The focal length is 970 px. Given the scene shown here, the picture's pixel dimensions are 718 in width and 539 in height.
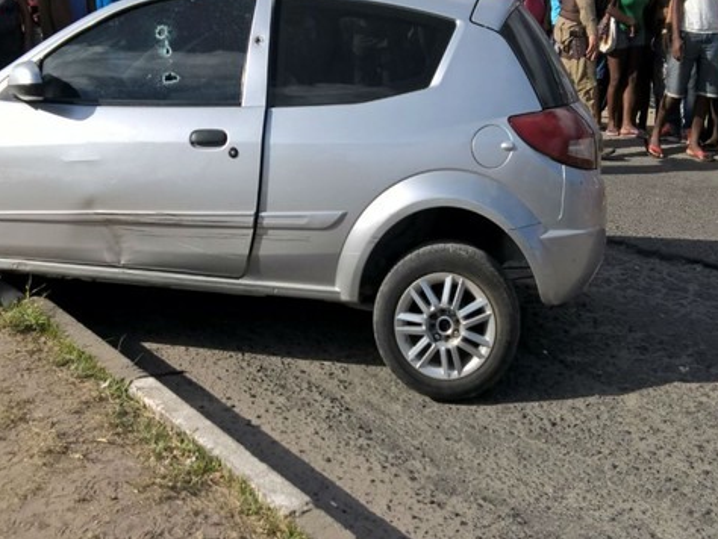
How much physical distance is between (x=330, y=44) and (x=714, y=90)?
5542 millimetres

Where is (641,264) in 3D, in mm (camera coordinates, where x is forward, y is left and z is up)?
(6316, -1822, 34)

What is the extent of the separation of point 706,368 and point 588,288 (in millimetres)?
1164

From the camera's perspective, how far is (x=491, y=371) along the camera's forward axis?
4.36m

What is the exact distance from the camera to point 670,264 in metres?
6.32

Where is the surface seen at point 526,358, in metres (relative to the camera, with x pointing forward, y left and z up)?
(4.93, -0.84, -0.45)

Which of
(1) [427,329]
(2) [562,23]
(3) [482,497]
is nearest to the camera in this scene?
(3) [482,497]

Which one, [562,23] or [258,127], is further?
[562,23]

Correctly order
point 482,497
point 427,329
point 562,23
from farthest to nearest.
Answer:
point 562,23, point 427,329, point 482,497

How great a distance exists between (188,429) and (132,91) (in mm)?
1783

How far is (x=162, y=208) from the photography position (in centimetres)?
455

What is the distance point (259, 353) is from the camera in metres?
4.96

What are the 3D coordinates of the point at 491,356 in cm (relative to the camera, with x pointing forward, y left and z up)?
(435, -59, -39)

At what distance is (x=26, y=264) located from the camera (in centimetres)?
488

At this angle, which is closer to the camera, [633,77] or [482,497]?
[482,497]

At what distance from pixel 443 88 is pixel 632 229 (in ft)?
10.6

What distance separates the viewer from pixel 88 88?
471cm

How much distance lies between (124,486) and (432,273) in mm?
1675

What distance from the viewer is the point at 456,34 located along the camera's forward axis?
173 inches

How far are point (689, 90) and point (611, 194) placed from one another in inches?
87.4

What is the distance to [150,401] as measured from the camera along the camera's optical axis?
3.98 meters

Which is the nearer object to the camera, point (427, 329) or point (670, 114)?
point (427, 329)

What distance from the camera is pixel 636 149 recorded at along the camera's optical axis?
975 centimetres
